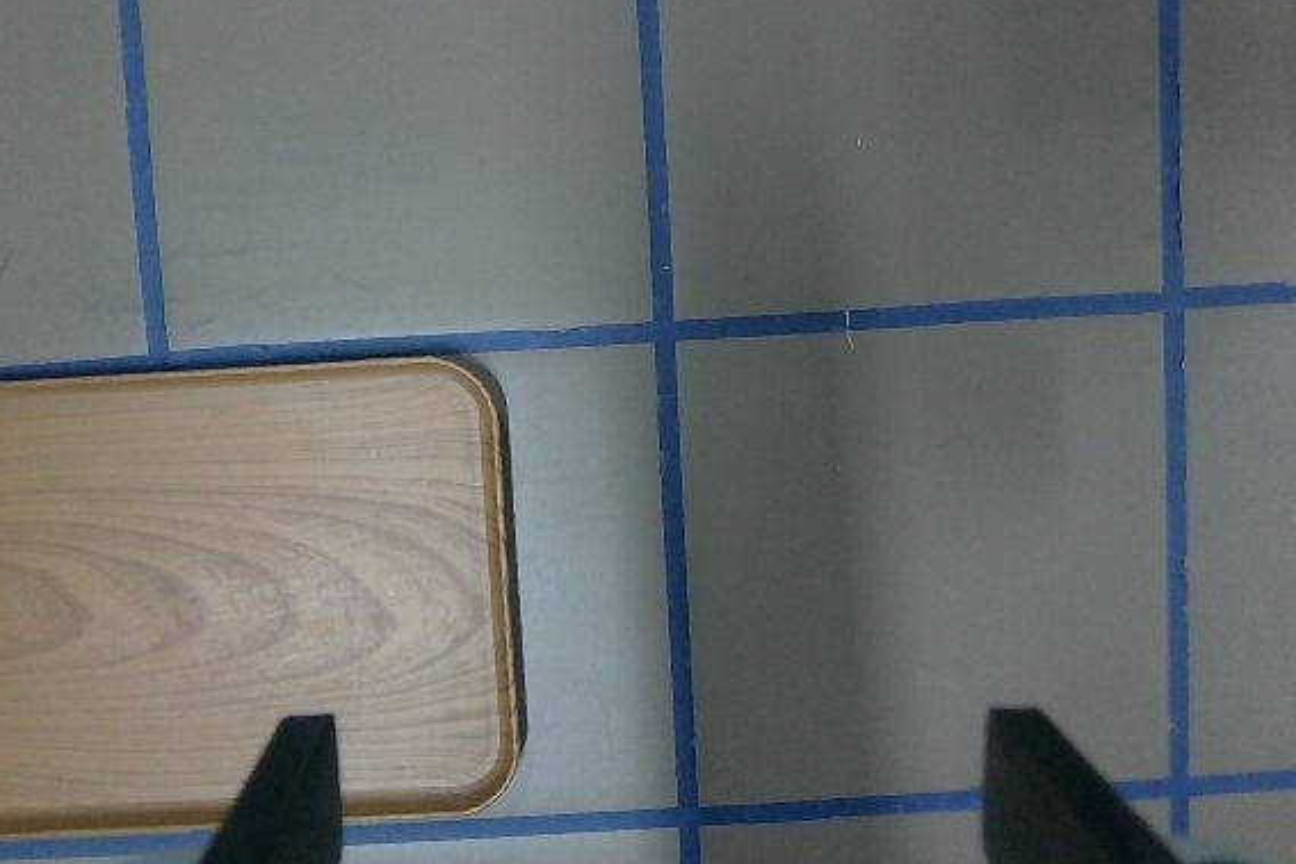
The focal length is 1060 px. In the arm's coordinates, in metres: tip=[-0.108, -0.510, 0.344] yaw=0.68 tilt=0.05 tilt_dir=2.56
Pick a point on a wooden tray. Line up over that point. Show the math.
Wooden tray: at (126, 571)
Going straight down, the gripper lands at: (609, 434)
Gap right in the image ≈ -0.235 m
Gap up in the image ≈ -0.065 m
Image right, in the arm's axes = (cos(yaw), sin(yaw)) = (cos(0.68), sin(0.68)) = (0.778, 0.629)
Image up, in the arm's axes = (-sin(yaw), cos(yaw)) = (-0.629, 0.778)
Move = gap right × image right + gap up × image up = -0.235 × (0.778, 0.629) + (-0.065) × (-0.629, 0.778) = (-0.142, -0.198) m
Goal = tip + move = (-0.108, -0.510) + (-0.142, -0.198) = (-0.250, -0.708) m
Distance to move = √((-0.142)² + (-0.198)²) = 0.244 m
Lined up before the move (within 0.02 m)? 0.244 ≥ 0.02, so no
